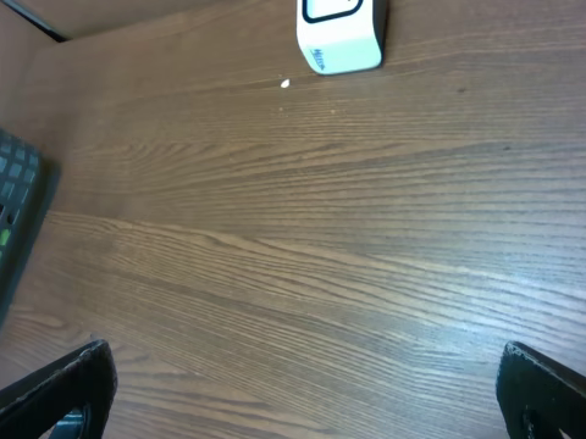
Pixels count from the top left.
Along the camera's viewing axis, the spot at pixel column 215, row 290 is 0.468 m out.
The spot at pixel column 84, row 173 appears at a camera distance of 0.682 m.
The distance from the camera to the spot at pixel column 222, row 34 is 0.614 m.
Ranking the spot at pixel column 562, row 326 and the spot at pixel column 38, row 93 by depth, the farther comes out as the spot at pixel column 38, row 93.
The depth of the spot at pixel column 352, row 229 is 0.406 m.
